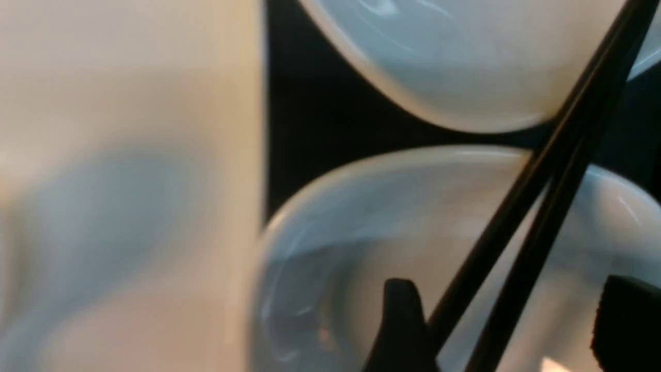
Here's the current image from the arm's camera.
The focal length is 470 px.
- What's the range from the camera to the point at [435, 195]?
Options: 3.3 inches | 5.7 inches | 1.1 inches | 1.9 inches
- 5.7 inches
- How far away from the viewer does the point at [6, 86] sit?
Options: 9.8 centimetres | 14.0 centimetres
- 14.0 centimetres
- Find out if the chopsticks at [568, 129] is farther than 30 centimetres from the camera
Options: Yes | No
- No
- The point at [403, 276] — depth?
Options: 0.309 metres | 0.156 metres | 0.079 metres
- 0.156 metres
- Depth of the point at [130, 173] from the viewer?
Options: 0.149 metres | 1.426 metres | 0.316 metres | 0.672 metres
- 0.149 metres
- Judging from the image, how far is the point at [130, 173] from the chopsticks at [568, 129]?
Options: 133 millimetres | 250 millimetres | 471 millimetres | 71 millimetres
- 133 millimetres
